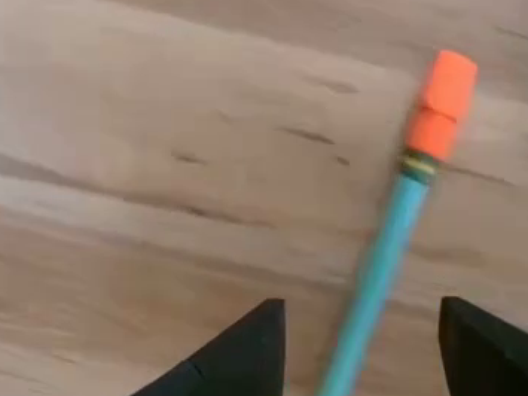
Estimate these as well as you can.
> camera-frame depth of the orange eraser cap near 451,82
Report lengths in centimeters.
12.0 centimeters
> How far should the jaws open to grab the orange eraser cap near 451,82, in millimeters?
12 millimeters
